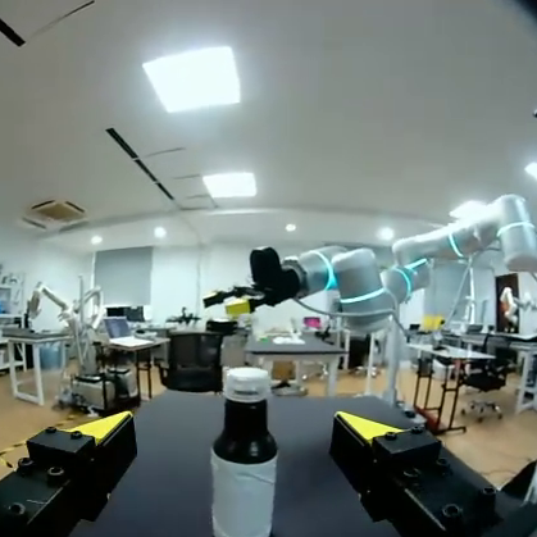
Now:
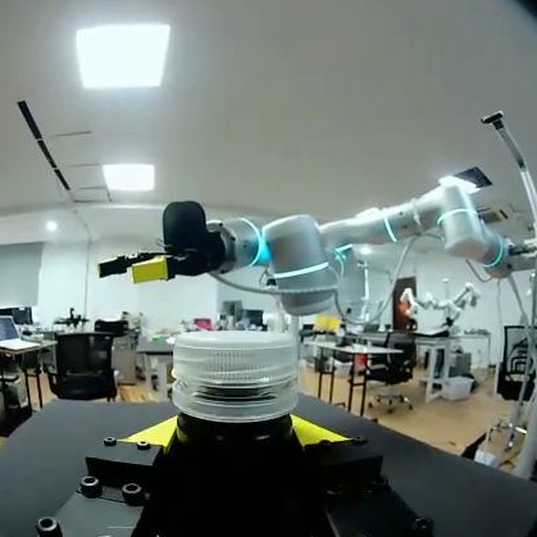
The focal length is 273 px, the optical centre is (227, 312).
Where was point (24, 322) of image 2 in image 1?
[137, 320]
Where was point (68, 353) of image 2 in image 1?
[180, 349]
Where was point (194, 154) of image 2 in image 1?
[288, 161]
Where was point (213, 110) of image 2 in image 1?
[296, 119]
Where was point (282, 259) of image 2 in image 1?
[345, 288]
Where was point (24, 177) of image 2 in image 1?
[128, 191]
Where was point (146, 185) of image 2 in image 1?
[249, 191]
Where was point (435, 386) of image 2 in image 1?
[527, 395]
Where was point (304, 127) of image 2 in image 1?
[386, 126]
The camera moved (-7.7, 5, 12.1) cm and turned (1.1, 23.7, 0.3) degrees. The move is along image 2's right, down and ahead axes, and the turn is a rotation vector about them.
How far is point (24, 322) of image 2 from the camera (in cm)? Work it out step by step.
Same point in image 1: (137, 320)
Lens distortion: too large to triangulate
Depth by eye: about 285.4 cm
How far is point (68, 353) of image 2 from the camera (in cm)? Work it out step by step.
Same point in image 1: (180, 349)
Lens distortion: too large to triangulate
Depth by eye: about 144.5 cm
